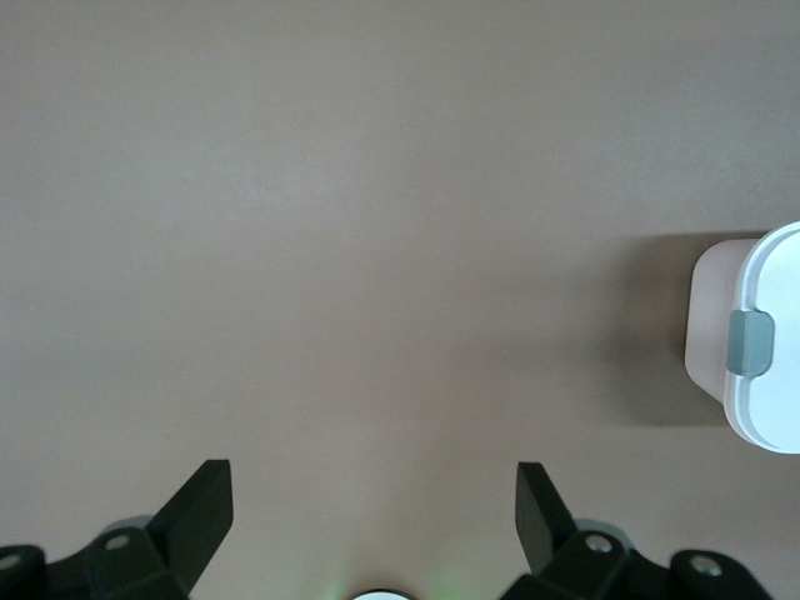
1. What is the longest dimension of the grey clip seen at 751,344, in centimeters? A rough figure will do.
7 centimetres
